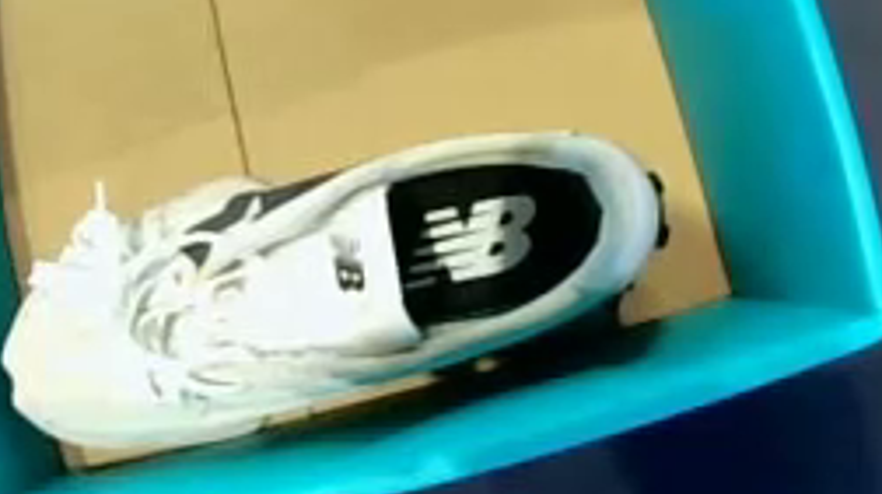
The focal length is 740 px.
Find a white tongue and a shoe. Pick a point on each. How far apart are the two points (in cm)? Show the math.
White tongue: at (323, 292), depth ≈ 23.6 cm
Shoe: at (246, 306), depth ≈ 24.2 cm
Difference across the image ≈ 3.0 cm
Depth difference = 24.2 − 23.6 = 0.6 cm
Straight-line distance = √(difference across the image² + depth difference²) = √(3.0² + 0.6²) = 3.1 cm
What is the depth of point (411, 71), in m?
0.342
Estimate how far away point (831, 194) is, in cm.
22.4
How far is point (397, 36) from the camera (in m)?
0.342
